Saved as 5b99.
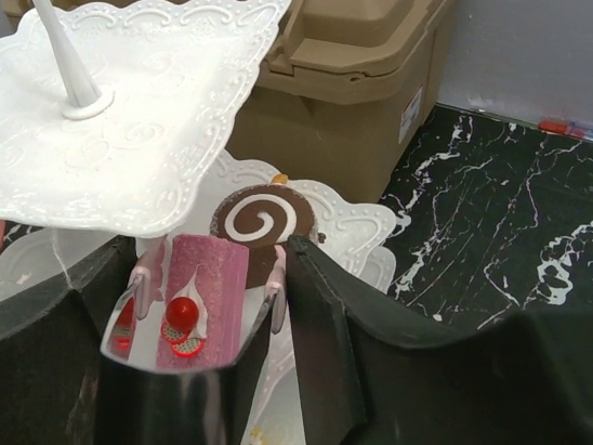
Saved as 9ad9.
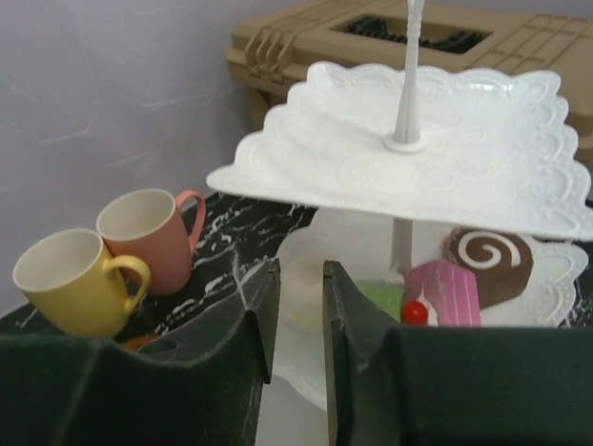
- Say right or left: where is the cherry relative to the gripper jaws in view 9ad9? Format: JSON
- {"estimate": "right"}
